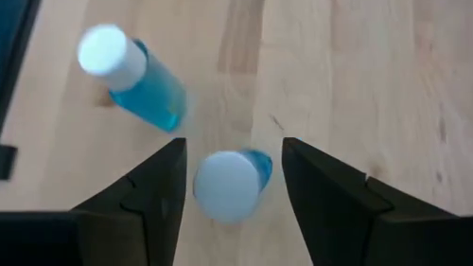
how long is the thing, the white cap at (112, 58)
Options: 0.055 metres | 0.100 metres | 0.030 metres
0.030 metres
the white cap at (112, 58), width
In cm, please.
2.1 centimetres
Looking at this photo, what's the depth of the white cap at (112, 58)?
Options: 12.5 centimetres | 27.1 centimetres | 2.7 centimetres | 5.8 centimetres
12.5 centimetres
